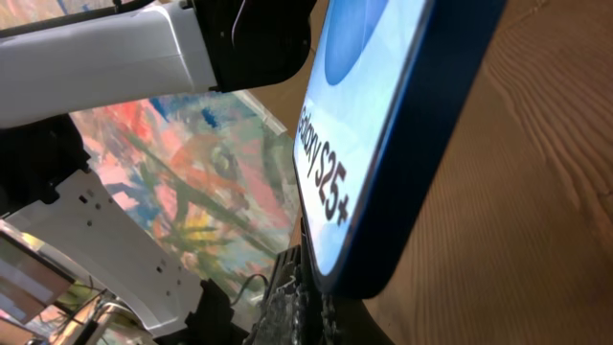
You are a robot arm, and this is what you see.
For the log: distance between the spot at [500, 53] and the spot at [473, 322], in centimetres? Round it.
49

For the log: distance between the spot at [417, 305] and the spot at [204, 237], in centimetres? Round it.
110

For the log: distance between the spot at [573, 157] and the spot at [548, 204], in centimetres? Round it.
6

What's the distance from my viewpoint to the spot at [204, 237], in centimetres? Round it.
129

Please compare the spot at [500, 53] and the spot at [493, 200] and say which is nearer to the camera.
spot at [493, 200]

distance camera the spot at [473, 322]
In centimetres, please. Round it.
29

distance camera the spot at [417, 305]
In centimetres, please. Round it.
35

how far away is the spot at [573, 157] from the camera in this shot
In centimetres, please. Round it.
33

